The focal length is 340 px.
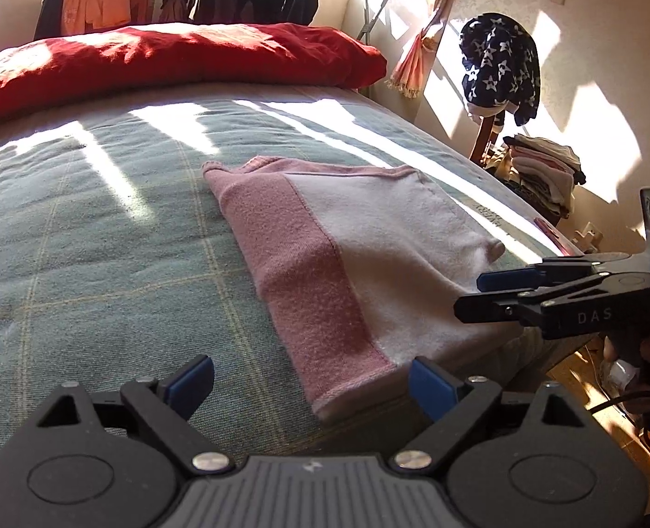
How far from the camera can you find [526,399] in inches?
3.15

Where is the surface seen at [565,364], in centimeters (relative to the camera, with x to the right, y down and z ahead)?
(96.5, 38.7, 108.4)

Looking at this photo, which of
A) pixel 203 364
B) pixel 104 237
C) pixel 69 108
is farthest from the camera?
pixel 69 108

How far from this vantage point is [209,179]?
32.7cm

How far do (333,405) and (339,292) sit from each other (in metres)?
0.074

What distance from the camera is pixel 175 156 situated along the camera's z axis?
0.407 m

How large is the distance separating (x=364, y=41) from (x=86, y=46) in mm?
2242

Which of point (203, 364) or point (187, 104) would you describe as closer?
point (203, 364)

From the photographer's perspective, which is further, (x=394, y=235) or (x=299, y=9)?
(x=299, y=9)

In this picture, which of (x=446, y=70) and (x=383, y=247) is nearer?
(x=383, y=247)

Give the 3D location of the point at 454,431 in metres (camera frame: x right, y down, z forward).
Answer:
(0.030, 0.038, 0.068)

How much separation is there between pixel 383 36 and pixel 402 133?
2.013m

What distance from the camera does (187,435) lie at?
6.5 centimetres

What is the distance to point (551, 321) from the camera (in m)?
0.154

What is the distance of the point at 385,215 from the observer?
0.303 metres

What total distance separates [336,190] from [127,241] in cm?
19.7

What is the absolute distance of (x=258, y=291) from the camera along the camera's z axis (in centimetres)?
24.3

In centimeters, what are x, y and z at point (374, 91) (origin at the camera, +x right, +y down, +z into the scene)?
(37.0, -126.4, 228.3)

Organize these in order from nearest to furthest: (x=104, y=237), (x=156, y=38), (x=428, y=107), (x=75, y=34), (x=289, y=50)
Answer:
(x=104, y=237)
(x=156, y=38)
(x=289, y=50)
(x=75, y=34)
(x=428, y=107)

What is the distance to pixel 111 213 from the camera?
0.298m

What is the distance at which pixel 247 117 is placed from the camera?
565 mm

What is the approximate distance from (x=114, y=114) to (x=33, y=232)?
38.3 centimetres

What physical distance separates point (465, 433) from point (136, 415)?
0.083m
